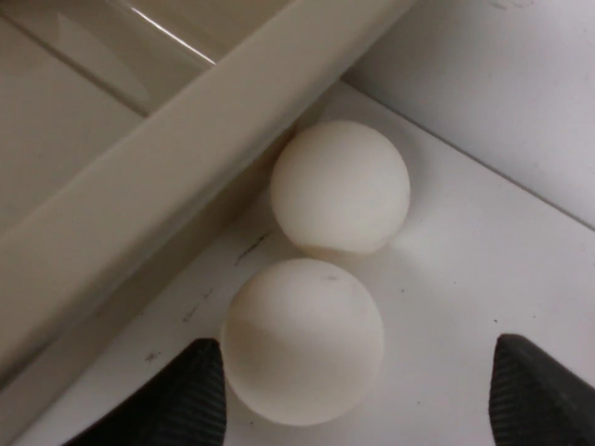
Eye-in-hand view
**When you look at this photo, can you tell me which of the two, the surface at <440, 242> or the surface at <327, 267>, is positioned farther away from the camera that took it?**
The surface at <440, 242> sits farther back.

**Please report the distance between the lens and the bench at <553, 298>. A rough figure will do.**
Its depth is about 17cm.

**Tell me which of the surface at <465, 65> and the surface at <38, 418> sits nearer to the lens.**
The nearer one is the surface at <38, 418>.

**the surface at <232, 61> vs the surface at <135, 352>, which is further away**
The surface at <135, 352> is more distant.

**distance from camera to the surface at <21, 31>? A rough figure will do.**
21cm from the camera.

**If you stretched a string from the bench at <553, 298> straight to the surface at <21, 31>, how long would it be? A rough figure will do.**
~20cm

